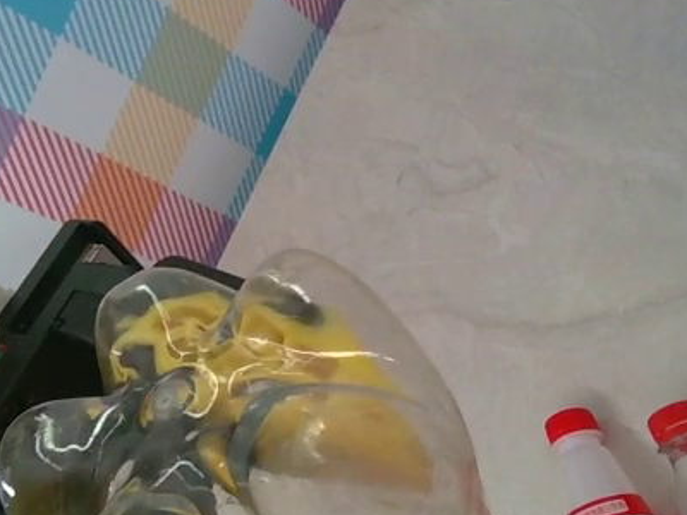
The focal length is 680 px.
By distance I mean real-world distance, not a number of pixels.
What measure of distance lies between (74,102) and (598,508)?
616mm

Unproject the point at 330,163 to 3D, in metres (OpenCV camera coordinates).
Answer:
(-0.014, -0.096, 0.711)

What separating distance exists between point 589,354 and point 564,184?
0.13 m

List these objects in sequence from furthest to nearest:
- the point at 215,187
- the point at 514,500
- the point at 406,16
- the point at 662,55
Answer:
the point at 215,187
the point at 406,16
the point at 662,55
the point at 514,500

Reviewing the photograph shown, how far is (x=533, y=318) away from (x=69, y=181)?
1.658 feet

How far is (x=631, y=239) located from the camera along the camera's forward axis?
0.46 metres

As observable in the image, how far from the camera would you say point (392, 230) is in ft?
2.01

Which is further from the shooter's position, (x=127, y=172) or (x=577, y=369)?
(x=127, y=172)

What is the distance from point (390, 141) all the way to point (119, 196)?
0.32m

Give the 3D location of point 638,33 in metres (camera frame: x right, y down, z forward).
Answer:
(0.212, -0.161, 0.512)

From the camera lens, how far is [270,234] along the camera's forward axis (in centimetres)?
74.1

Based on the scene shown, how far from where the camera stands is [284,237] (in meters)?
0.72

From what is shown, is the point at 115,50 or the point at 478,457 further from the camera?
the point at 115,50

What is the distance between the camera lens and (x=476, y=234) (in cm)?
54.5

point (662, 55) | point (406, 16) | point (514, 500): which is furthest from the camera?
point (406, 16)

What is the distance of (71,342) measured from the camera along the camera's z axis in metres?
0.14

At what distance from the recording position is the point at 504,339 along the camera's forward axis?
19.39 inches

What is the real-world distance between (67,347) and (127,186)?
650mm

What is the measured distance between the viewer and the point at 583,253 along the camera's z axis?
47.7 cm

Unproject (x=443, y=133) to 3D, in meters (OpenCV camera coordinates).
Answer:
(0.088, -0.109, 0.612)

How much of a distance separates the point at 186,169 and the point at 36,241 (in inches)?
7.45

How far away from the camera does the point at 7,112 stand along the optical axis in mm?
665

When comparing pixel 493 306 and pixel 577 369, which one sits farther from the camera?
pixel 493 306
